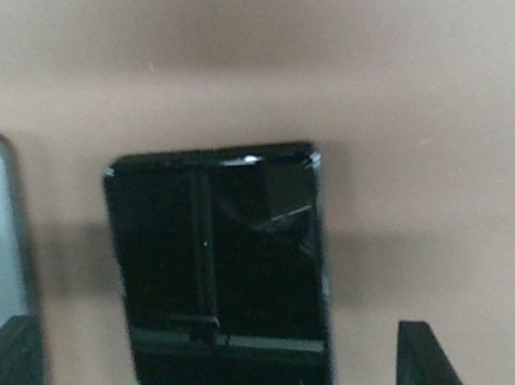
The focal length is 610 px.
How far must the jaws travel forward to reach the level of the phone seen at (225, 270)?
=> The approach depth from the fingertips to the phone seen at (225, 270) is about 3.0 centimetres.
